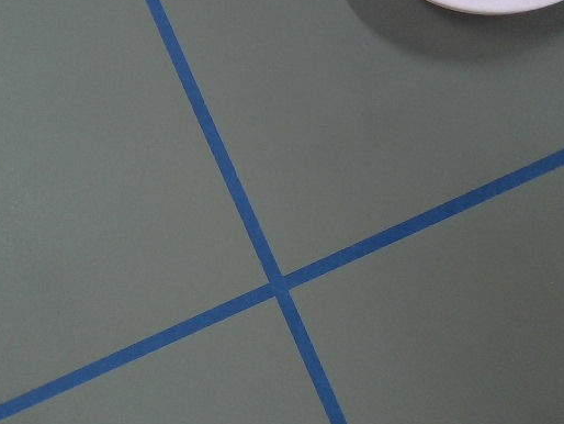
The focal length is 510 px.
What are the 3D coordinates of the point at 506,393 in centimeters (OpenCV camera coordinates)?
(14.7, 11.9, 34.1)

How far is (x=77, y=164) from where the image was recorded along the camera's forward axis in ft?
1.231

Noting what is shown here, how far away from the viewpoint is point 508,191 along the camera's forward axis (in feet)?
1.161

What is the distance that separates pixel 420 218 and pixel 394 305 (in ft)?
0.207

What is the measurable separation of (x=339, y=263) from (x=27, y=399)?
241mm

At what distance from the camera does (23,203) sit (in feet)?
1.230

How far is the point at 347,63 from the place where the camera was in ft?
1.215

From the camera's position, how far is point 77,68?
1.256 feet

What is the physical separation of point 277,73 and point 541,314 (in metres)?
0.246

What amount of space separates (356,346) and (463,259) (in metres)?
0.094

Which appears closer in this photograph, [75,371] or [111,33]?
[75,371]

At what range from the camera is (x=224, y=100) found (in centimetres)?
37.3

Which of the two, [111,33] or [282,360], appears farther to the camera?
[111,33]

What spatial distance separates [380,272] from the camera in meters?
0.354

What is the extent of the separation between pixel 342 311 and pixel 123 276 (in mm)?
158

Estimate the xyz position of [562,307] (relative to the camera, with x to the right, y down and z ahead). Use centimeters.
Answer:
(18.6, 6.3, 34.5)

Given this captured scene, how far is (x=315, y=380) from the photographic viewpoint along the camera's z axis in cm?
34.9

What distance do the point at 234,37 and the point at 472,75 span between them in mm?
175

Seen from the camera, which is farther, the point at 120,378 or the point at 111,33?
the point at 111,33

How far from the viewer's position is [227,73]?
37.5 cm

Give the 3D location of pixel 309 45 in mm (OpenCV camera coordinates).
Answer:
(21, -123, 373)
